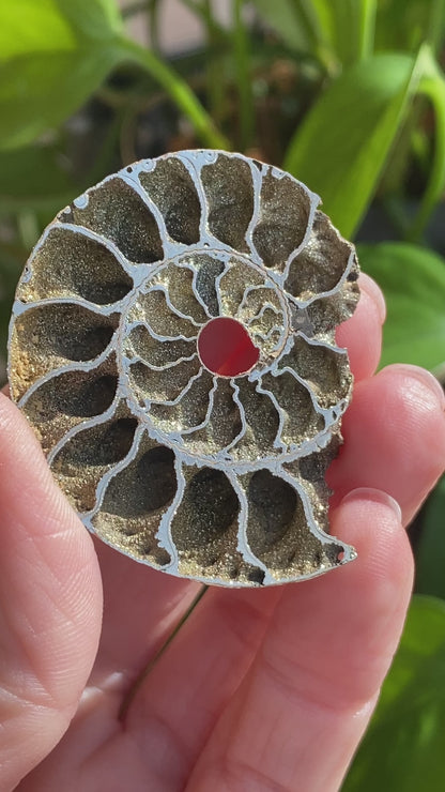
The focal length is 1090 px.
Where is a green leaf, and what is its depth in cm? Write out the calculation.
Location: (353, 135)
Edge pixels: (325, 210), (392, 54)
Apparent span = √((392 − 325)² + (210 − 54)²) = 170 px
Physical span ≈ 3.5 cm
Depth = focal length × physical span ÷ apparent span = 1090 × 3.5 ÷ 170 = 22.4 cm
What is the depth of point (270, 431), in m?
0.203
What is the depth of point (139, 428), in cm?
19.8
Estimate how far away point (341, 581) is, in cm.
19.7
